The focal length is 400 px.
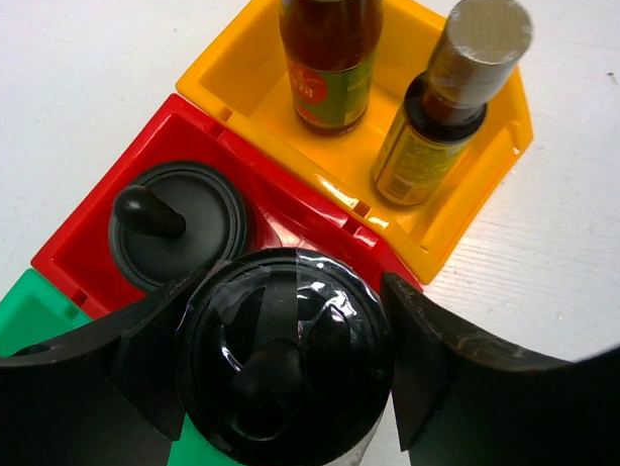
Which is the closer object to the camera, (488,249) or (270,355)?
(270,355)

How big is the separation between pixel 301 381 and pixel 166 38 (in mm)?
305

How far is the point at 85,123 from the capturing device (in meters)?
0.30

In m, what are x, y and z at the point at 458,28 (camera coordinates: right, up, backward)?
(0.049, 0.067, -0.129)

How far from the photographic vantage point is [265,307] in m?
0.11

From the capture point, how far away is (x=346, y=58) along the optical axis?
0.645ft

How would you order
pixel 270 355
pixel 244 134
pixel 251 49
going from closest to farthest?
pixel 270 355, pixel 244 134, pixel 251 49

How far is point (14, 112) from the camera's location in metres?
0.31

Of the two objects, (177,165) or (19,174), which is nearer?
(177,165)

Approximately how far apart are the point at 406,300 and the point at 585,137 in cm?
25.3

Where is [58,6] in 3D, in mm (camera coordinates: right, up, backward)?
(-205, 184, -319)

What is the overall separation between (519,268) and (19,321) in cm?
30.1

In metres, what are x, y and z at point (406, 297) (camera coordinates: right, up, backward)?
(0.027, -0.018, -0.112)

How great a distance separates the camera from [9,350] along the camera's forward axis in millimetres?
205

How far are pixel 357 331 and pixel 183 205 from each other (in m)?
0.10

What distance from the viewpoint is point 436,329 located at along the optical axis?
0.09 meters

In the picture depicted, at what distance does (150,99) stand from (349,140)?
15.5cm

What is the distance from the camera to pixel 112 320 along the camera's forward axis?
9.4 centimetres

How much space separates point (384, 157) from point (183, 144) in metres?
0.12

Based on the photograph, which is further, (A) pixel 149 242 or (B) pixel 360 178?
(B) pixel 360 178

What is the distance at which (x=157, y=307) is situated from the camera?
0.10m

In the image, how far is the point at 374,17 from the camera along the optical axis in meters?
0.18

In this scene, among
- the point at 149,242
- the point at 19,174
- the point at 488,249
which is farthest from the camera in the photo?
the point at 19,174
